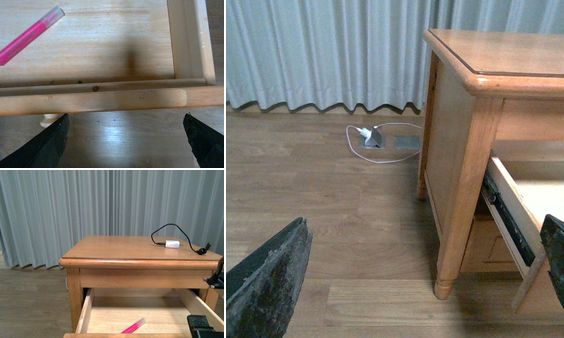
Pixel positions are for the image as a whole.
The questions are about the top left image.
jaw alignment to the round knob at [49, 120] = 0.081 m to the left and 0.047 m down
